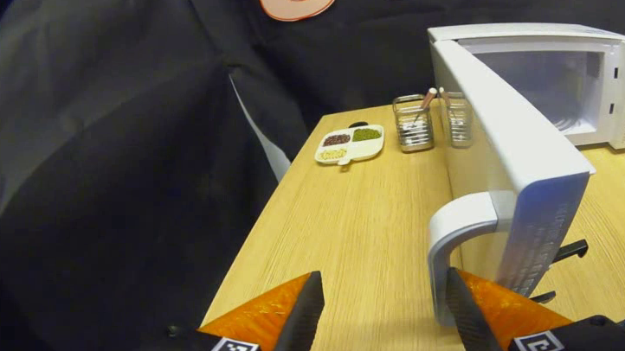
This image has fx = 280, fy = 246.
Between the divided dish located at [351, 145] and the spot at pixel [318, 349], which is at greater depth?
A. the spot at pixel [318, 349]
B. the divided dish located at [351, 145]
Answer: B
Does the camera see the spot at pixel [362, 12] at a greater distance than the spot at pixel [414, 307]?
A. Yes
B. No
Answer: A
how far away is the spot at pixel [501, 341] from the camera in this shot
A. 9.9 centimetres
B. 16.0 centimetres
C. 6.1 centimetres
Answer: C
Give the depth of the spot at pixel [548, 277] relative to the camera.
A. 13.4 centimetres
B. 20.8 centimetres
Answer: B
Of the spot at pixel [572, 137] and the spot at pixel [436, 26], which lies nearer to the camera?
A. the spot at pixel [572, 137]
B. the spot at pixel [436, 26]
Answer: A
